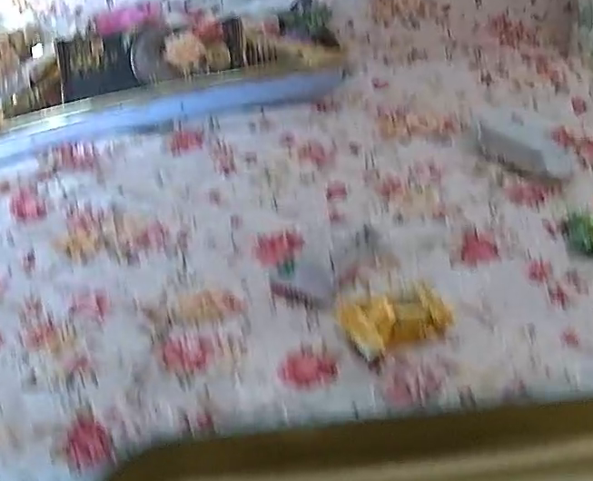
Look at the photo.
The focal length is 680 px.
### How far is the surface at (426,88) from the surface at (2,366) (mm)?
about 376 millimetres

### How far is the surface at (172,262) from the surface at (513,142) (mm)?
about 226 millimetres

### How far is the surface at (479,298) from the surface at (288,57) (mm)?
about 262 millimetres

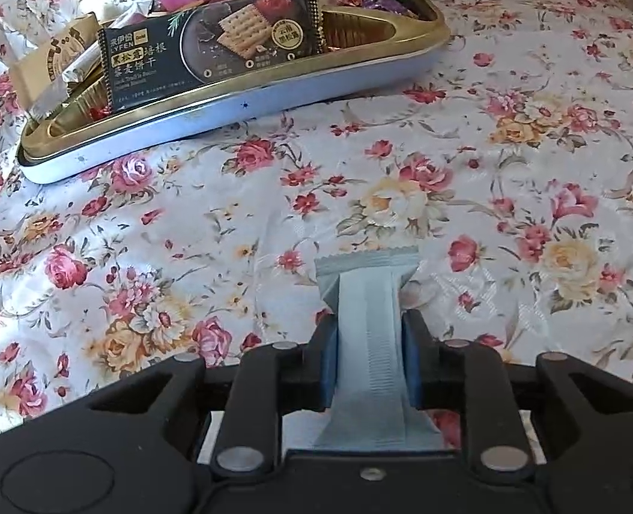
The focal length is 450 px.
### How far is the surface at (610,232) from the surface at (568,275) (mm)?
about 34 millimetres

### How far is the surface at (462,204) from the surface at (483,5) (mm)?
about 233 millimetres

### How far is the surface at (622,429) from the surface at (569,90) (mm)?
about 243 millimetres

